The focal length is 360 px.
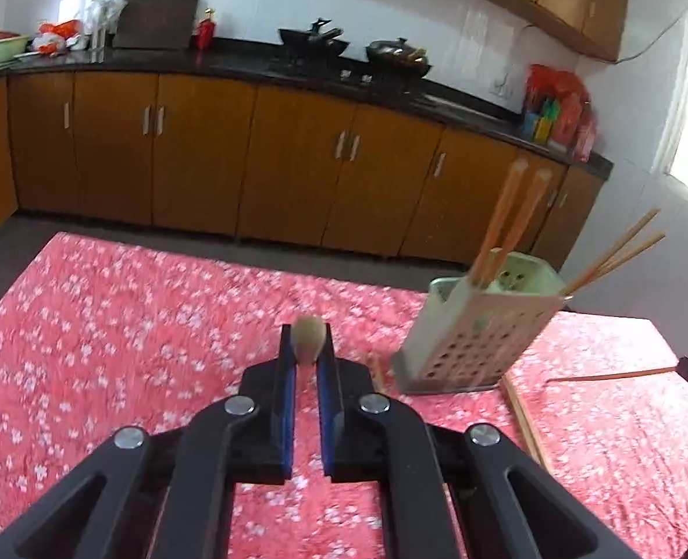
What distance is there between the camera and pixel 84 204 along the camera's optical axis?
4.128ft

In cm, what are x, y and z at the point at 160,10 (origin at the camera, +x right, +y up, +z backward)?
(-86.6, 130.3, -119.6)

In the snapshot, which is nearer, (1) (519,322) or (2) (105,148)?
(1) (519,322)

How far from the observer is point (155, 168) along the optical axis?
4.072 feet

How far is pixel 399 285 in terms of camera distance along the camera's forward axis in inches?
64.36

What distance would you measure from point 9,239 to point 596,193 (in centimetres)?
307.2

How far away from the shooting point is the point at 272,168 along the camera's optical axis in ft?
4.416

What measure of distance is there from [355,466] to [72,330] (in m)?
0.339

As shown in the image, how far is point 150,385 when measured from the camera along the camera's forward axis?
27.0cm

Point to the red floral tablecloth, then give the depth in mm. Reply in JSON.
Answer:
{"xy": [103, 334], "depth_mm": 289}

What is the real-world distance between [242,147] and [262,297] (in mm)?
1051

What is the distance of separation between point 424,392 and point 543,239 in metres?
1.851

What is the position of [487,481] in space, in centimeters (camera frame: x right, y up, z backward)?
(2.9, -4.0, -5.9)

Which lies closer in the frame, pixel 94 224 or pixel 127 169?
pixel 127 169

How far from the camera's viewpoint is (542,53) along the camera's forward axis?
1.683 meters

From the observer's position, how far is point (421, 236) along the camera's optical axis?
1.681 meters

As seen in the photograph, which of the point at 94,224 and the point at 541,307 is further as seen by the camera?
the point at 94,224

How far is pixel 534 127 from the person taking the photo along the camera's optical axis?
5.840 feet
